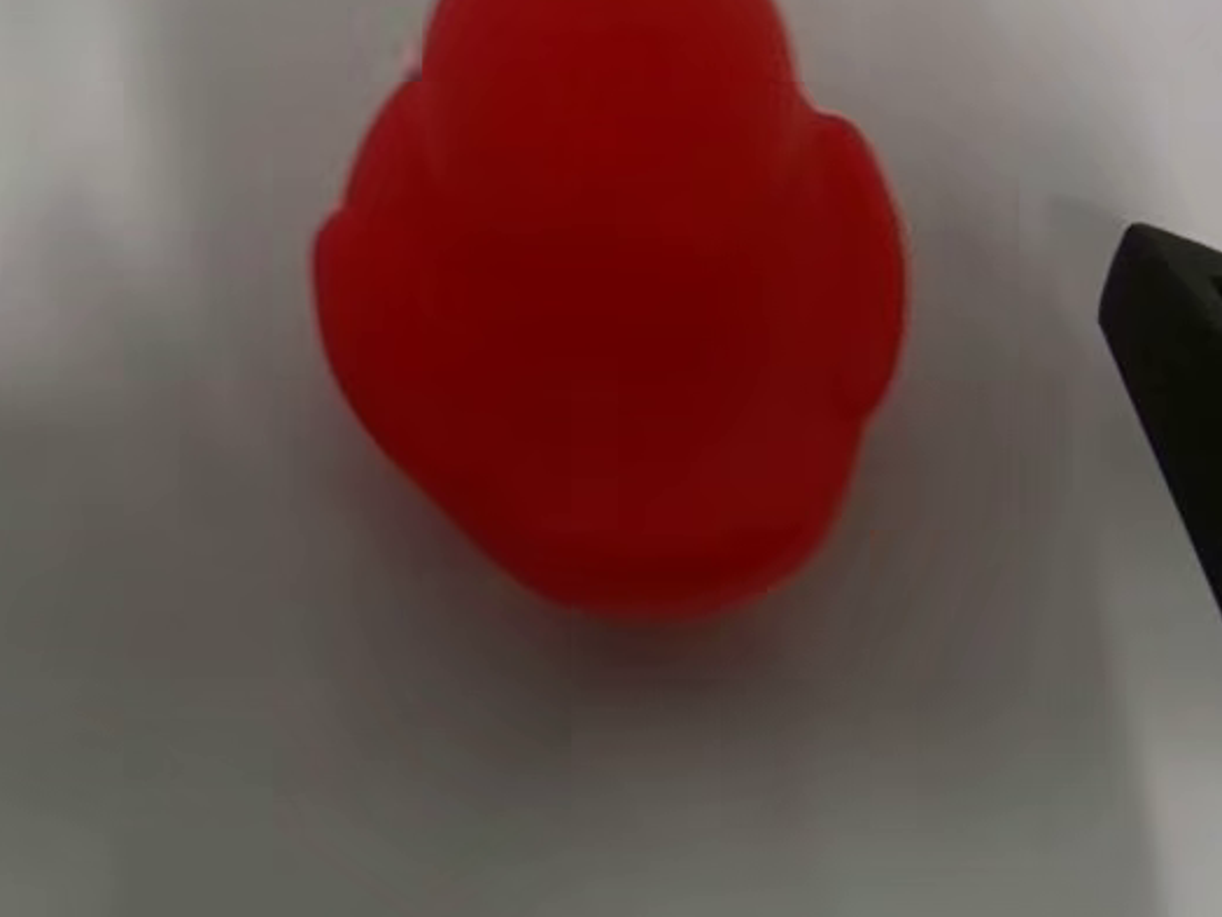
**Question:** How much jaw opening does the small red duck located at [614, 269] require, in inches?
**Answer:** 1.7 inches.

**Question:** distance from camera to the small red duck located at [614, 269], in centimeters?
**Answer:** 10.2 centimeters.

